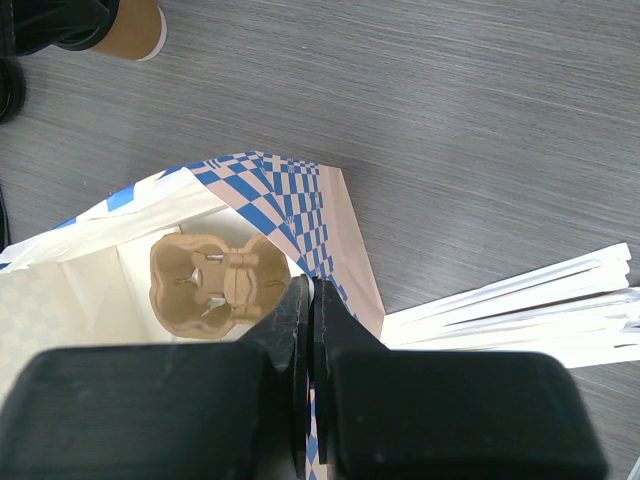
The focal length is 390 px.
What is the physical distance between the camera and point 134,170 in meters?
0.428

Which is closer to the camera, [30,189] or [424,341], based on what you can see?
[424,341]

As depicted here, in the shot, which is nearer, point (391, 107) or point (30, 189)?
point (391, 107)

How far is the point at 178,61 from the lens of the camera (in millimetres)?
399

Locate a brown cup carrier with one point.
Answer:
(205, 285)

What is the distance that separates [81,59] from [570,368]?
23.24 inches

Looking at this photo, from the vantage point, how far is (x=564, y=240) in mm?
348

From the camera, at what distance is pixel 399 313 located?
0.388 meters

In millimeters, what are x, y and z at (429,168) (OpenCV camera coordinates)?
(100, -66, 363)

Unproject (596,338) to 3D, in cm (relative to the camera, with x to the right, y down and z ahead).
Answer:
(24.9, 9.0, 35.1)

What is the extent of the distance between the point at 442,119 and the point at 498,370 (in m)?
0.356

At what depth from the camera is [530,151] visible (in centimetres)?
34.3

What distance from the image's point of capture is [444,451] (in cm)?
2.9

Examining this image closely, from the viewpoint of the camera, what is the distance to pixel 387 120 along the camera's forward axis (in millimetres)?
365

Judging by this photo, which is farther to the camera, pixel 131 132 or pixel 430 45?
pixel 131 132

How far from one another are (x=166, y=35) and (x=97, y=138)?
0.137 meters

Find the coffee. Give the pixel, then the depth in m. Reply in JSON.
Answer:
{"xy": [135, 30], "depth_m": 0.342}

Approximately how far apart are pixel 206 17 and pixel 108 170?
0.196 metres

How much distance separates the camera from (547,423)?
0.030m
